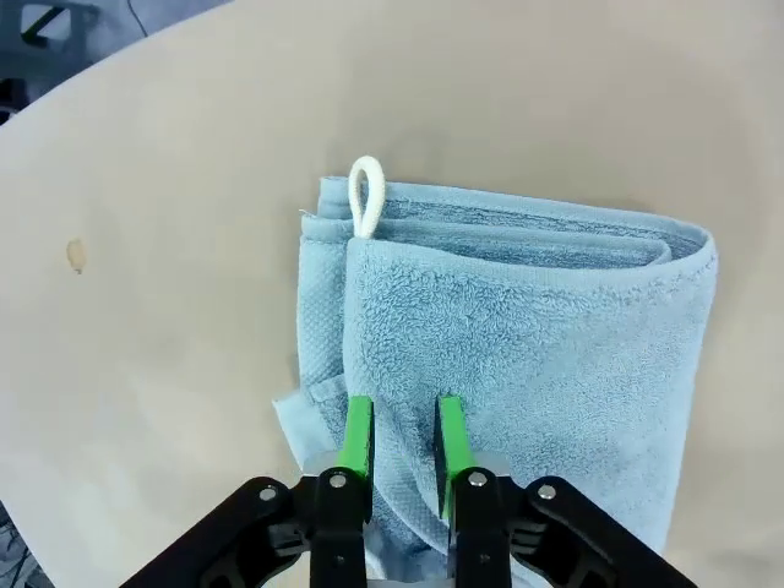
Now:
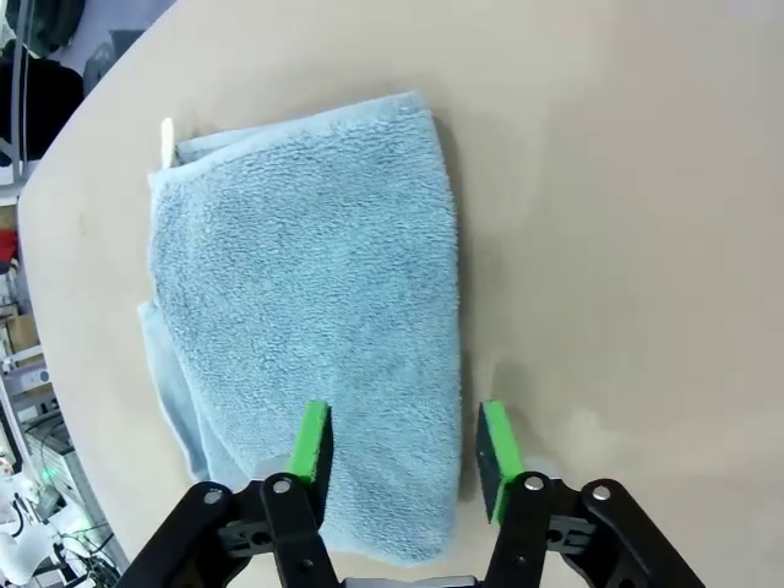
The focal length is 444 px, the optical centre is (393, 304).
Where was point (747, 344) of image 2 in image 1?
out of view
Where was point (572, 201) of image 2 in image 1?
[760, 307]
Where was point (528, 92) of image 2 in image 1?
[753, 231]
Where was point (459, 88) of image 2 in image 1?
[716, 217]
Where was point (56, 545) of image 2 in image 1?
out of view
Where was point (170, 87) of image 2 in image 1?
[329, 95]
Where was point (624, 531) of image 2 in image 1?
on the gripper
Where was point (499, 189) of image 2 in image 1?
[726, 297]
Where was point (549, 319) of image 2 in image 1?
[732, 381]
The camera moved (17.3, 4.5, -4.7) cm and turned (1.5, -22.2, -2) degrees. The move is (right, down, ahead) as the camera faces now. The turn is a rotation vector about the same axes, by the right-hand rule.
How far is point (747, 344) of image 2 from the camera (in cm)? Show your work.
Same point in image 1: out of view, so can't triangulate
Depth ≈ 11.1 cm
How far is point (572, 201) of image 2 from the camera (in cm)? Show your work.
Same point in image 1: (760, 307)
Lens distortion: too large to triangulate
Depth ≈ 13.2 cm
